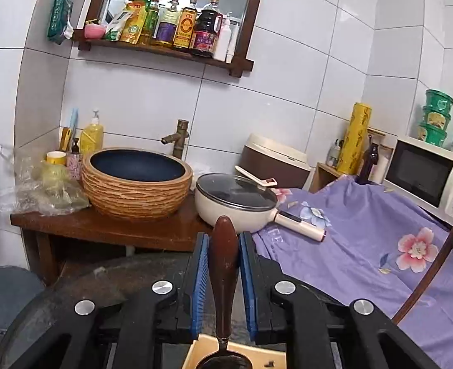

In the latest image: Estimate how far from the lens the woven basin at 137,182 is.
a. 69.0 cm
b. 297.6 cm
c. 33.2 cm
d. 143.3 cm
a. 69.0 cm
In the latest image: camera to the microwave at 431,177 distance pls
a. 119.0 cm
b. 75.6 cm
b. 75.6 cm
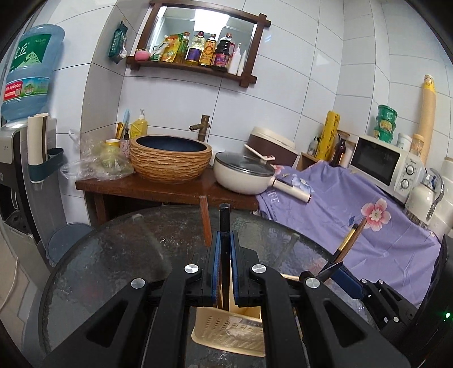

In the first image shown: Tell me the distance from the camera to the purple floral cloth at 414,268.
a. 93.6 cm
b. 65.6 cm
b. 65.6 cm
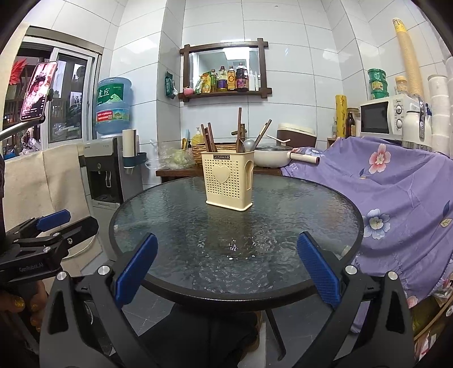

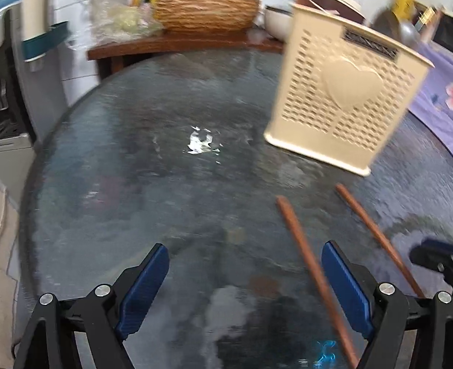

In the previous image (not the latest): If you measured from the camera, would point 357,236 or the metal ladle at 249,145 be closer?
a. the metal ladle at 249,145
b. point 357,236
b. point 357,236
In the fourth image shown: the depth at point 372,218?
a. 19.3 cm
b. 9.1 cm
a. 19.3 cm
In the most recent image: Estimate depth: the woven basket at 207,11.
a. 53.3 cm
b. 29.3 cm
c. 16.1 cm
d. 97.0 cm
a. 53.3 cm
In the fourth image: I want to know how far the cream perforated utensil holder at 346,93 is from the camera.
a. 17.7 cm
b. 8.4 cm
a. 17.7 cm
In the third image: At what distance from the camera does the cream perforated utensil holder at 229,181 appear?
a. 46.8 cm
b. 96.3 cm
a. 46.8 cm
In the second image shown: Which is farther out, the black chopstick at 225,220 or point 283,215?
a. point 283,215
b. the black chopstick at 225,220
a. point 283,215
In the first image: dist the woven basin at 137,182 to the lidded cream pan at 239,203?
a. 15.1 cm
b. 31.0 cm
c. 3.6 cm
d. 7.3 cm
b. 31.0 cm
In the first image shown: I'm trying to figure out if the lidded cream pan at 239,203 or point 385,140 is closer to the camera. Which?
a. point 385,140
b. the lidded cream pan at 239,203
b. the lidded cream pan at 239,203
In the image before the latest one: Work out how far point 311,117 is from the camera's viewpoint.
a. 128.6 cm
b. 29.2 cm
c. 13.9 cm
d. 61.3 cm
a. 128.6 cm
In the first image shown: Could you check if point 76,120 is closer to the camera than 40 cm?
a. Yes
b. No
b. No
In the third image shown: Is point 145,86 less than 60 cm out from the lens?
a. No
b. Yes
a. No
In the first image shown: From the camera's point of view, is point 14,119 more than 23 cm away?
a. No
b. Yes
b. Yes
